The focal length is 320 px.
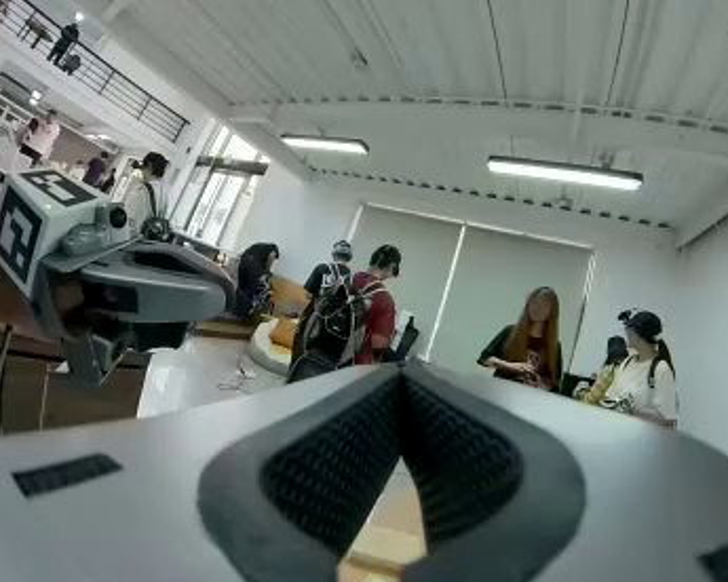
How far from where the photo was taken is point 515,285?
3743 millimetres

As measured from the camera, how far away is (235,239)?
19.797 ft

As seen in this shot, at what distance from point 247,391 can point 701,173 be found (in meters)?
4.386

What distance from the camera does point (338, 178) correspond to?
502.2 cm

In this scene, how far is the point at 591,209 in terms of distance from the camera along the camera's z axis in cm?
302.8

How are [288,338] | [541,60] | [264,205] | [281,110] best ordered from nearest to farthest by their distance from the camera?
[541,60] < [281,110] < [288,338] < [264,205]

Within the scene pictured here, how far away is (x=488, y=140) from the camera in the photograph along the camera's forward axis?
8.068 feet

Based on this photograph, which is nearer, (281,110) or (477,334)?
(281,110)

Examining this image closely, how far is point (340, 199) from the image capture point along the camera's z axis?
16.250 ft

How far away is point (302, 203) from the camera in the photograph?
5.365 meters

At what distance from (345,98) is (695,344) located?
4.102 metres

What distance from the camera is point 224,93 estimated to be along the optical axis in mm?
3280

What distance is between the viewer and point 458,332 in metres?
4.062

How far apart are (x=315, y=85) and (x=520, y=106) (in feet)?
6.011

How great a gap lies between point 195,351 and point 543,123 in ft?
12.841

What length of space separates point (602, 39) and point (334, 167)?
13.517ft

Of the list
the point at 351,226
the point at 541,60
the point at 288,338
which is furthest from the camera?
the point at 351,226

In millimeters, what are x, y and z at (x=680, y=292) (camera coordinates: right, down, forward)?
(3442, 211, 2583)

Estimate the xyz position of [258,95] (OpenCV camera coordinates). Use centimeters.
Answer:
(-125.0, -211.0, 309.6)

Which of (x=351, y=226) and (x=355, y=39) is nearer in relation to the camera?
(x=355, y=39)

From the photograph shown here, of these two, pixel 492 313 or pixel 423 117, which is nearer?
pixel 423 117

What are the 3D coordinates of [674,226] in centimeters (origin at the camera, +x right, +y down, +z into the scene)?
(347.1, -54.2, 257.7)

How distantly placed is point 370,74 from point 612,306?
3.547 m
